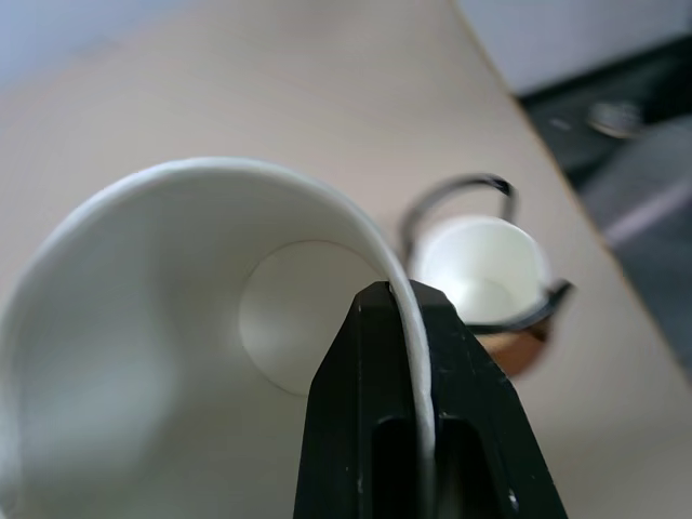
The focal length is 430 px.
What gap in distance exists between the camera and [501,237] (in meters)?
0.251

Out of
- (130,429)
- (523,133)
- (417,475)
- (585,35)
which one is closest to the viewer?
(417,475)

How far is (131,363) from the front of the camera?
9.8 centimetres

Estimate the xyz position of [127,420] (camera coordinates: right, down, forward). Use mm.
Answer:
(-49, 36, 95)

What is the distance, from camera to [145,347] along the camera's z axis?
10.2 centimetres

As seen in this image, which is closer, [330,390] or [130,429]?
[330,390]

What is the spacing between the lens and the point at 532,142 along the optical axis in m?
0.361

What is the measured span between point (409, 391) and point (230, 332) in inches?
3.36

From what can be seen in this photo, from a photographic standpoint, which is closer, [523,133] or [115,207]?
[115,207]

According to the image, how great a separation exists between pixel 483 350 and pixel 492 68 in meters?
0.409

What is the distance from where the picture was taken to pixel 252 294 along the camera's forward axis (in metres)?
0.134

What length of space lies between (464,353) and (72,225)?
0.208ft

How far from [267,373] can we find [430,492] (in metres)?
0.087

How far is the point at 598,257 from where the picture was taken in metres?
0.308

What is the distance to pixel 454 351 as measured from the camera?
6.4 cm

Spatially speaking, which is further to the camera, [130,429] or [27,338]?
[130,429]

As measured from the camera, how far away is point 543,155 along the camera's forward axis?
0.354 m

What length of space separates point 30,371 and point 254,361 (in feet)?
0.229

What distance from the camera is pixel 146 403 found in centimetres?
10.1

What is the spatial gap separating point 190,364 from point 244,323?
0.023 meters

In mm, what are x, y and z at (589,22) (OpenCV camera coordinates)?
(496, -488, 859)

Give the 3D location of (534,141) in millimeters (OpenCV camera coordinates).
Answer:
(160, -103, 361)

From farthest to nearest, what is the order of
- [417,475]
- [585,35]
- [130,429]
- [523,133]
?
1. [585,35]
2. [523,133]
3. [130,429]
4. [417,475]
